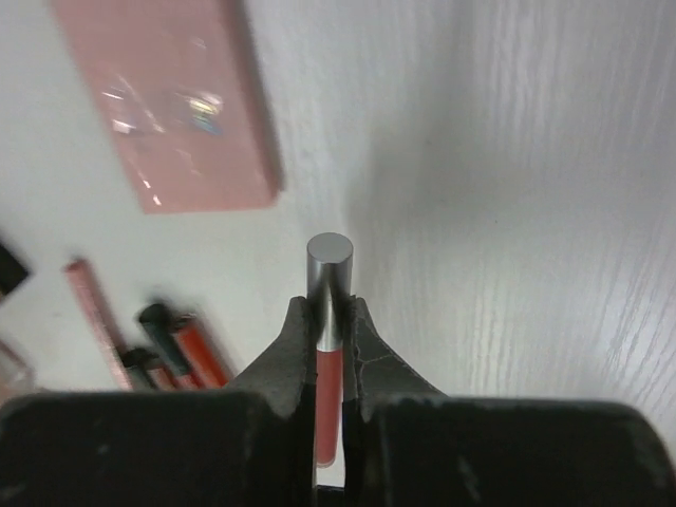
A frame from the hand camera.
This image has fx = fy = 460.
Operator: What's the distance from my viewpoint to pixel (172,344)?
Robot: 21.8 cm
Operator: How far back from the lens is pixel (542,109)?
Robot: 13.7 cm
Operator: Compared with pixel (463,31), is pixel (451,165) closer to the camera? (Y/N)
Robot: N
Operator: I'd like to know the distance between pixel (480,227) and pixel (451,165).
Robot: 2.7 cm
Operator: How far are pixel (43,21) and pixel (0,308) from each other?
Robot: 16.5 cm
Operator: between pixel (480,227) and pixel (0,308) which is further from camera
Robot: Pixel (0,308)
